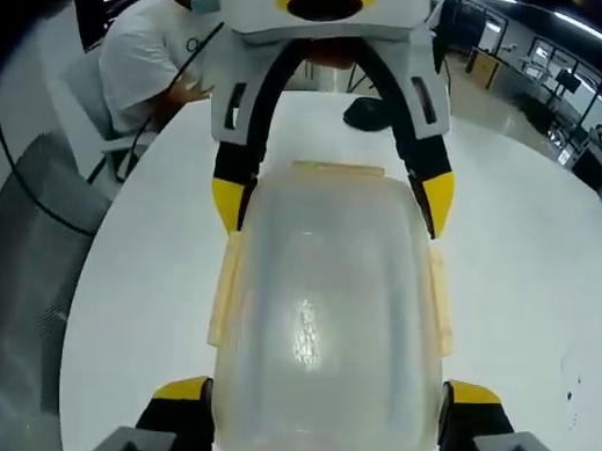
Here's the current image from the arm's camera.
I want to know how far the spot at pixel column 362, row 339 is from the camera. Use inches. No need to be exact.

5 in from the camera.

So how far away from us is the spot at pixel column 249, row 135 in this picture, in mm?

Estimated at 129 mm.

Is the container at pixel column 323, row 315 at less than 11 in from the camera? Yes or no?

Yes.

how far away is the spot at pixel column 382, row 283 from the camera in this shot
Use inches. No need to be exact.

It's about 6 in away.

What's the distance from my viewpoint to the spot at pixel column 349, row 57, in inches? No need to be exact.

The camera is 5 in from the spot at pixel column 349, row 57.

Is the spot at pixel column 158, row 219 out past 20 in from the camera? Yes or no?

No.

